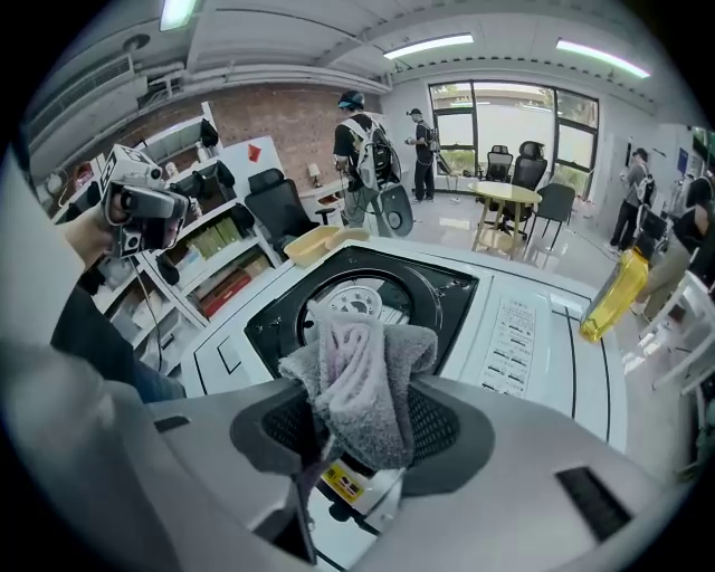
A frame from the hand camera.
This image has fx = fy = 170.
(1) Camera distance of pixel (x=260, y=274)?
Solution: 185.2 centimetres
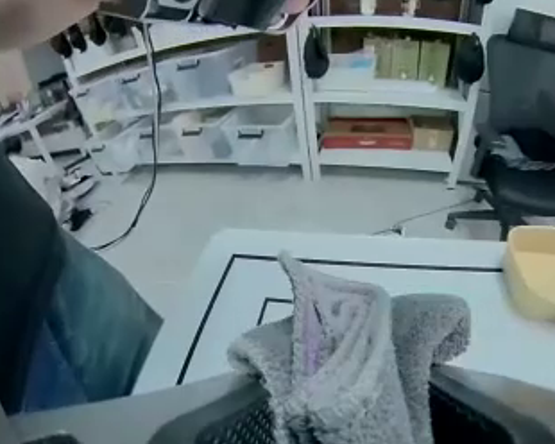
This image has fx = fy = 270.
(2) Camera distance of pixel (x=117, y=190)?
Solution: 242.4 centimetres
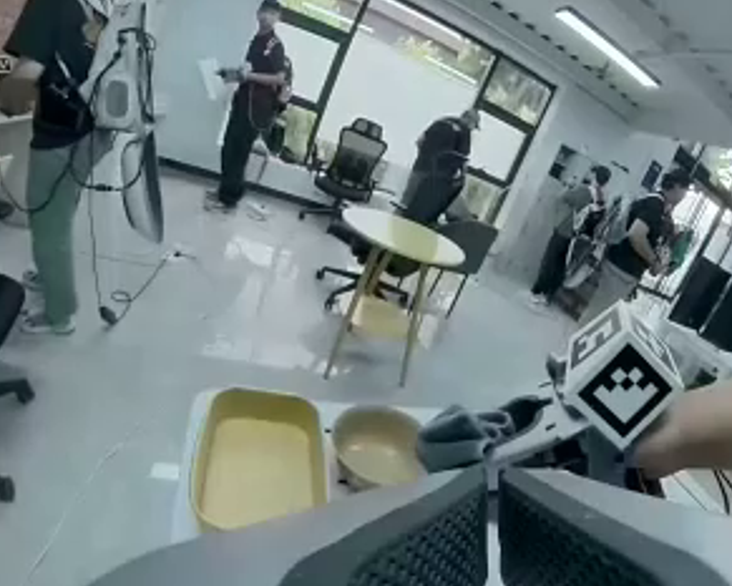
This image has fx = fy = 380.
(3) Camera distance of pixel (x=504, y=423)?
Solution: 30.8 centimetres
